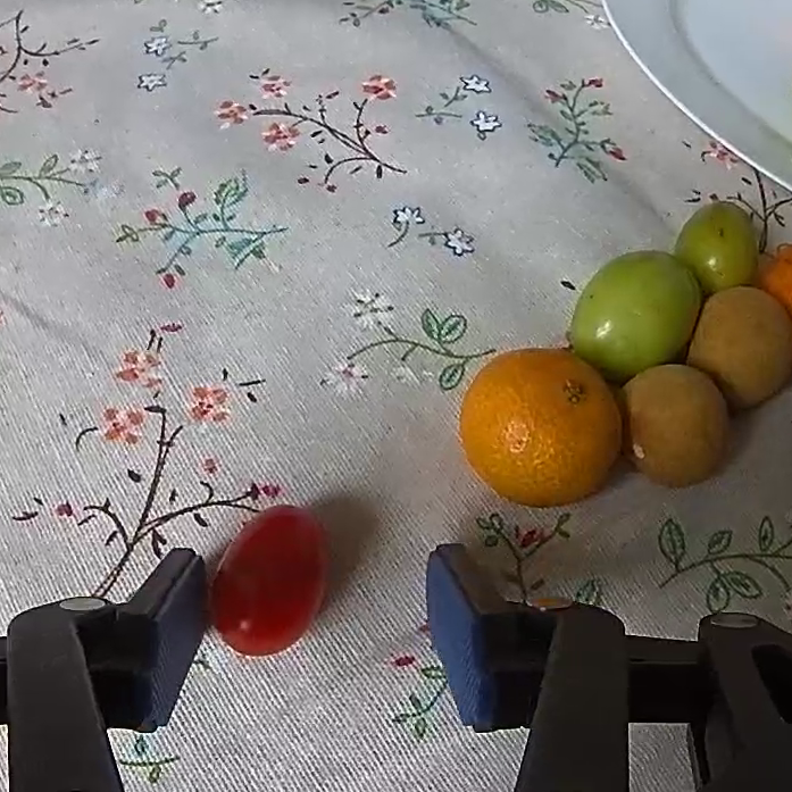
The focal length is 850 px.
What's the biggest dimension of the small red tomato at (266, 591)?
0.031 m.
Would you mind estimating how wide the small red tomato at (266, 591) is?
0.021 m.
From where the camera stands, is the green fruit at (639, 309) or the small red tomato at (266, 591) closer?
The small red tomato.
